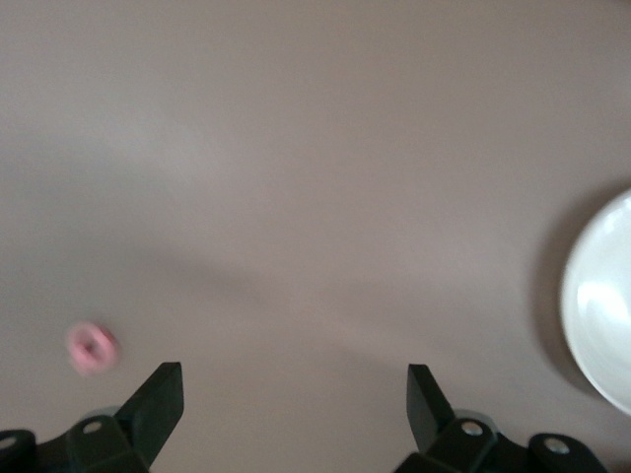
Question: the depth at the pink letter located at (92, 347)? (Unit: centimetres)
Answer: 32.1 centimetres

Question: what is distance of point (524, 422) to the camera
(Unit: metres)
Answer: 0.327 metres

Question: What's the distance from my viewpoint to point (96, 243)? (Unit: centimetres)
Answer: 32.3 centimetres

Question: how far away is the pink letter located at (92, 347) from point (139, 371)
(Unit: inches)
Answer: 1.7 inches

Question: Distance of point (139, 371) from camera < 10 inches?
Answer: No

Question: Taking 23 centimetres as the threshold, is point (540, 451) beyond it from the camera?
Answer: No

